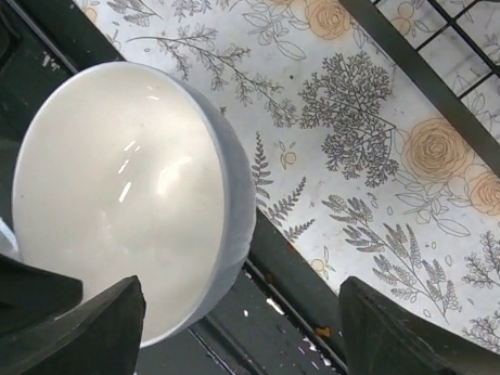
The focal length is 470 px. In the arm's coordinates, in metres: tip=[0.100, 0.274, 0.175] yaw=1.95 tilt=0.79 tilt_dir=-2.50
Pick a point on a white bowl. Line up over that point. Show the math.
White bowl: pixel (133, 183)
Spot straight below the gripper: (308, 228)
Error right in the picture ~ -0.077 m
Error up in the picture ~ 0.032 m
Picture right, in the arm's axes = (cos(yaw), sin(yaw)) = (cos(1.95), sin(1.95)) = (-0.370, 0.929)
Picture up, in the arm's axes = (-sin(yaw), cos(yaw)) = (-0.929, -0.370)
Move = error right * picture right + error up * picture up = -0.077 * (-0.370, 0.929) + 0.032 * (-0.929, -0.370) = (-0.001, -0.083) m
Goal = tip + move = (0.100, 0.274) + (-0.001, -0.083) = (0.099, 0.191) m
Length of the move = sqrt((-0.001)**2 + (-0.083)**2) = 0.083 m
Lined up before the move (within 0.02 m)? 0.083 >= 0.02, so no
